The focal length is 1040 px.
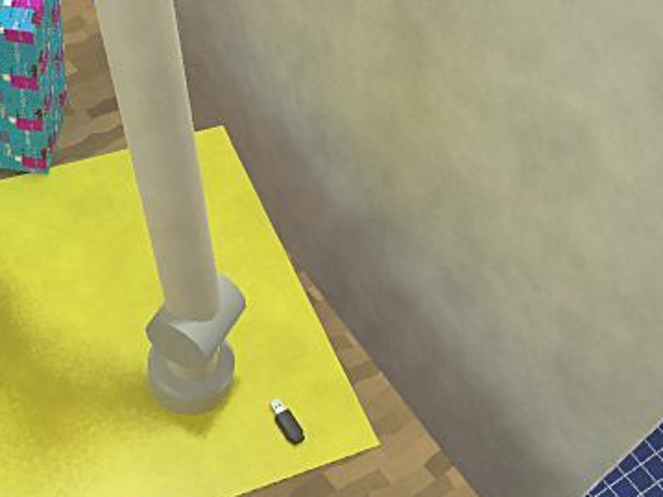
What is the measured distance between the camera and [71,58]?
1010mm

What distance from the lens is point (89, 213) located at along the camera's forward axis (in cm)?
90.9

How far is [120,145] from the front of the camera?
37.80 inches

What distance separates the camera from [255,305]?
0.89m

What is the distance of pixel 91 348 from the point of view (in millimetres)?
836
